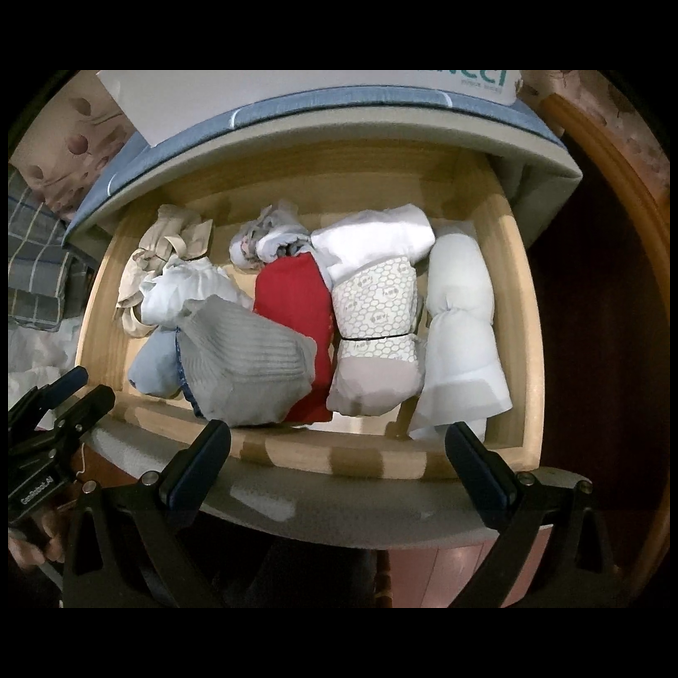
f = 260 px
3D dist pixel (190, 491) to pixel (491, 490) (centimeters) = 10.3
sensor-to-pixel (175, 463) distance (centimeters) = 7.2
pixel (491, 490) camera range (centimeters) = 6.4
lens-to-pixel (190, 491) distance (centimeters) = 6.8
